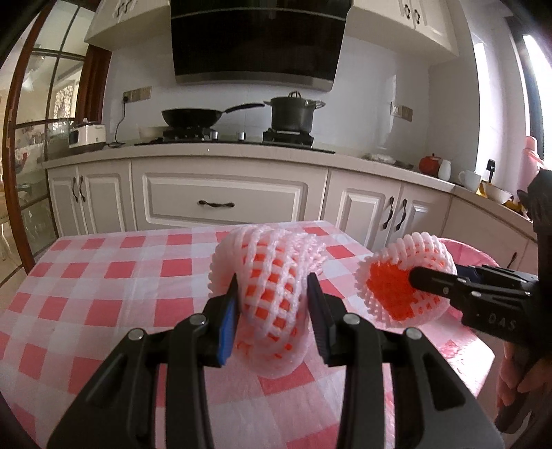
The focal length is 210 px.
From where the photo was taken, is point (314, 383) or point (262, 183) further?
point (262, 183)

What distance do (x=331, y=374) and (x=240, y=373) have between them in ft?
0.329

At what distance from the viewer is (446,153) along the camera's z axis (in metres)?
0.906

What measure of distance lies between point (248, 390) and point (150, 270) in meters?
0.268

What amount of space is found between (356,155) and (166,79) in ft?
4.304

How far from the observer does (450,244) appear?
0.413 m

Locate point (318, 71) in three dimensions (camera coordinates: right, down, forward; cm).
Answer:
(22.6, -82.4, 88.8)

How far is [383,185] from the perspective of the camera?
0.690 m

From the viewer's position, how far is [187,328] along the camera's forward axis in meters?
0.069

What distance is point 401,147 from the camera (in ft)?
3.776

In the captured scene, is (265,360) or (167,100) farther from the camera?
(167,100)

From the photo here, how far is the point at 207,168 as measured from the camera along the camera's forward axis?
2.223 ft

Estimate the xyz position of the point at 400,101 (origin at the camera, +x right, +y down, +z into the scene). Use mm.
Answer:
(813, -819, 1029)

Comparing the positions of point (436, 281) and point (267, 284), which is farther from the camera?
point (436, 281)

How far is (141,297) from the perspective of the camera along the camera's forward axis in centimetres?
26.1

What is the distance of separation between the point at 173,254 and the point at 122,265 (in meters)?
0.108

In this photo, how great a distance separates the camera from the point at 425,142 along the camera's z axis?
3.666 ft

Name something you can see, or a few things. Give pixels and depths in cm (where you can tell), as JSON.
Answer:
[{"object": "lidded pot", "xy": [293, 112], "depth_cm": 80.2}, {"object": "foam fruit net", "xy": [273, 276]}, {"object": "frying pan", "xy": [193, 117], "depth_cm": 78.9}, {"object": "checked tablecloth", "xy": [104, 283], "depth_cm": 26.5}]
